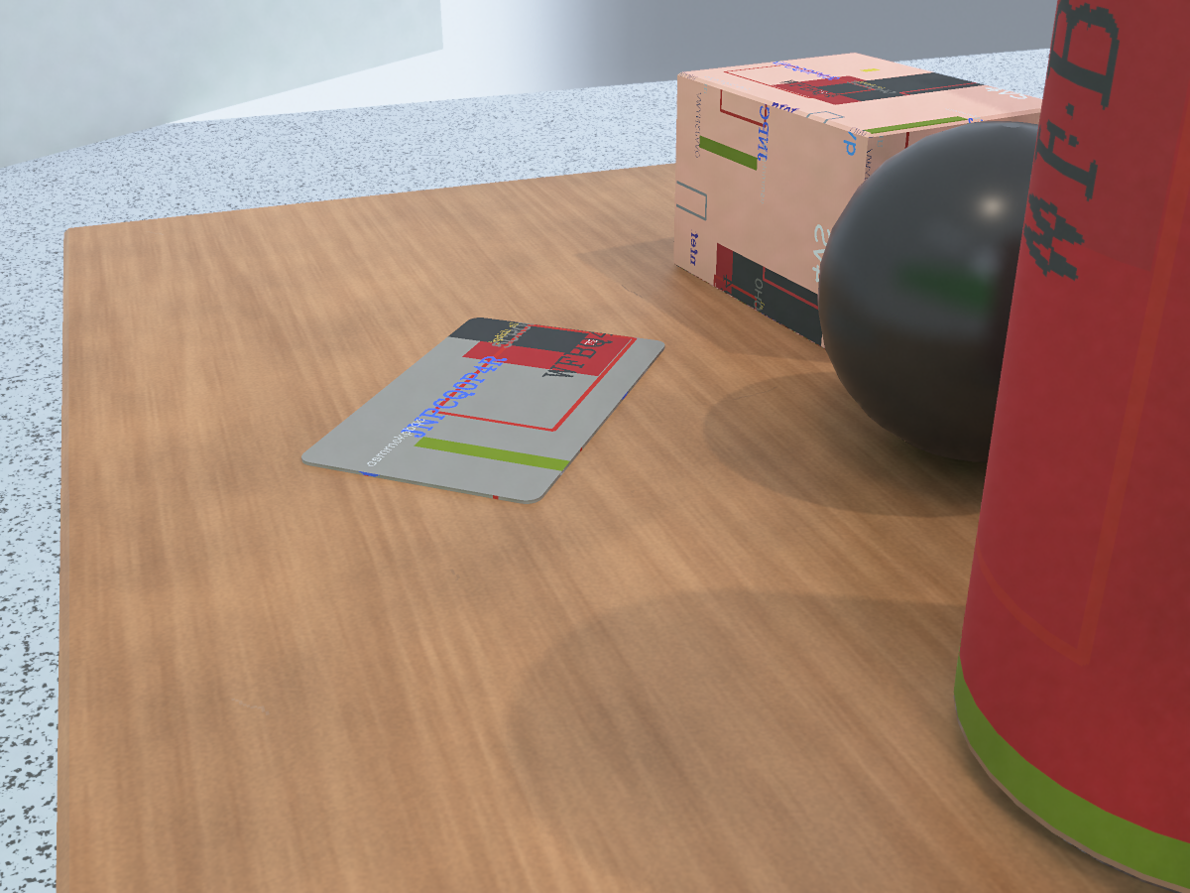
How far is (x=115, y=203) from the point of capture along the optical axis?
3517mm

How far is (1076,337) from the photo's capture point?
0.138 m

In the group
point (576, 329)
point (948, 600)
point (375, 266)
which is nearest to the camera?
point (948, 600)

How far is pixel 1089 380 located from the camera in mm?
138

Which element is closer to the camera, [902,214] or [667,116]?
[902,214]

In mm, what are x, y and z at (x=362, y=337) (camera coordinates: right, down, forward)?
(-60, -28, 321)

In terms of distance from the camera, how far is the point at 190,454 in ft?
0.867

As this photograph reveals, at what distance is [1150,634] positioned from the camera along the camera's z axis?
14.0 centimetres

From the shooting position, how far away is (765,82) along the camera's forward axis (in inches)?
12.95

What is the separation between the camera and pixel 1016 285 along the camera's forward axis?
0.154m

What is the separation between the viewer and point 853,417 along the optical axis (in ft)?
0.910

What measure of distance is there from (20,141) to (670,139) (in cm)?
205.4

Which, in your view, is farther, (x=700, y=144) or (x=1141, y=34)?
(x=700, y=144)

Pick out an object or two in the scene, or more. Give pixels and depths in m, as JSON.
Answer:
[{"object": "card", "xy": [490, 410], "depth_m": 0.280}]

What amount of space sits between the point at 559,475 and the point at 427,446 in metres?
0.031

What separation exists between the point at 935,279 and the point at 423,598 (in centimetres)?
10.6

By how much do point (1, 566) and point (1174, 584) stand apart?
1954 mm

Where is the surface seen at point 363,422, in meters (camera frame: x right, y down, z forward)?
(-0.051, -0.005, 0.275)
